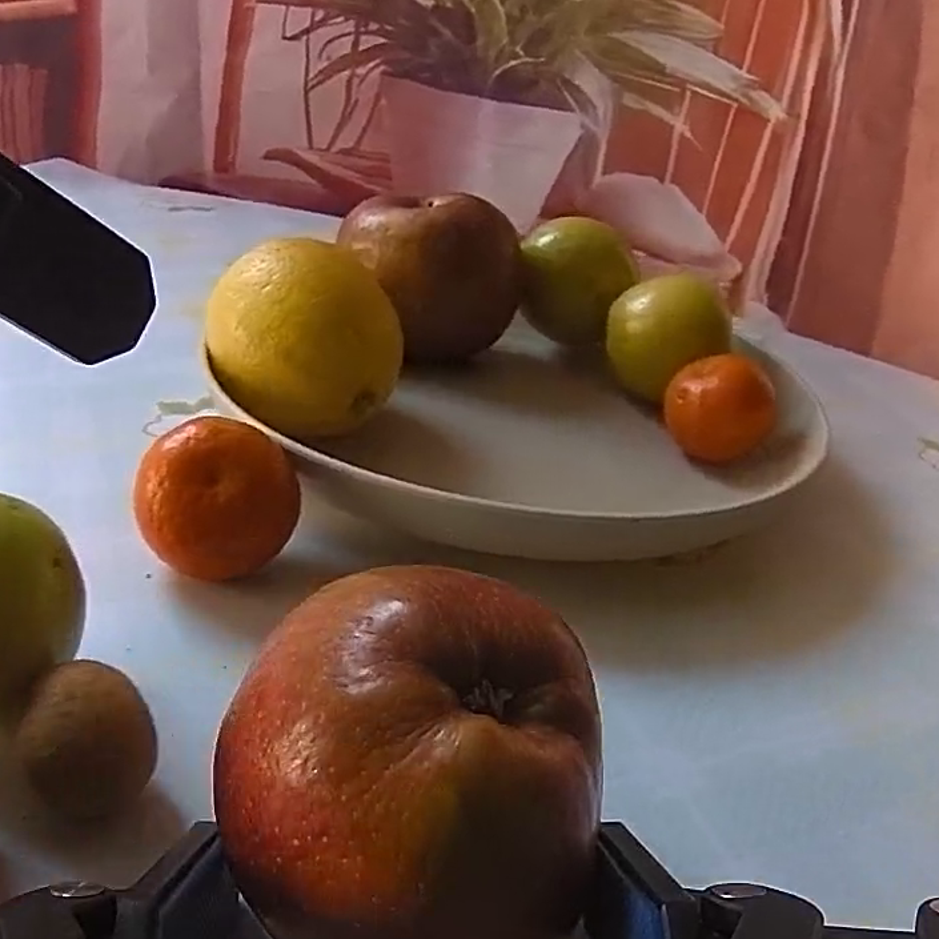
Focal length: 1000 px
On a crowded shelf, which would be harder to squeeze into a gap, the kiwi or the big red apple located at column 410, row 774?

The big red apple

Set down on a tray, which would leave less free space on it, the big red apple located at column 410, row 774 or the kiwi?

The big red apple

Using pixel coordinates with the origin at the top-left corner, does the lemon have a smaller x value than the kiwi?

No

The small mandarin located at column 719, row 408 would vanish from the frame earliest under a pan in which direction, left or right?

Left

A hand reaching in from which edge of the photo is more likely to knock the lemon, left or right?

Left

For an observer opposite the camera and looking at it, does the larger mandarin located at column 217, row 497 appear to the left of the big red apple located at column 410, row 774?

No

